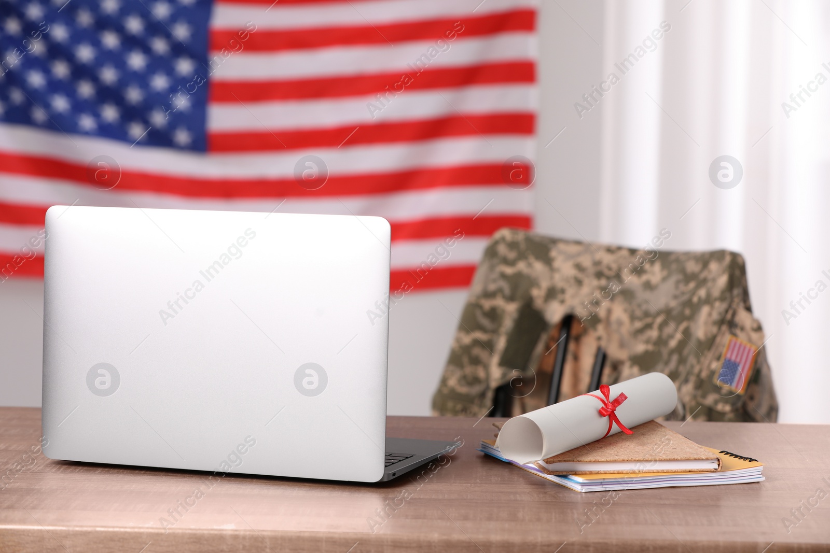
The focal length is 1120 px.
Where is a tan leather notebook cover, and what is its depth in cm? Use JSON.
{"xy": [636, 452], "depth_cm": 100.8}
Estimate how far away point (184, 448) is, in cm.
99.4
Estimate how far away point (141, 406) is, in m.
0.994
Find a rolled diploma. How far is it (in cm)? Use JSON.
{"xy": [584, 419], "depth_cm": 99.8}
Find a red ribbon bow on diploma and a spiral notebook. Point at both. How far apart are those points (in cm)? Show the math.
Red ribbon bow on diploma: pixel (611, 408), depth: about 101.8 cm
Spiral notebook: pixel (641, 464), depth: about 99.9 cm
Gap in the image plane: about 5.3 cm
Depth gap = 101.8 - 99.9 = 1.9 cm
Total distance = sqrt(gap in the image plane^2 + depth gap^2) = sqrt(5.3^2 + 1.9^2) = 5.6 cm
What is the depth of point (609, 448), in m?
1.014
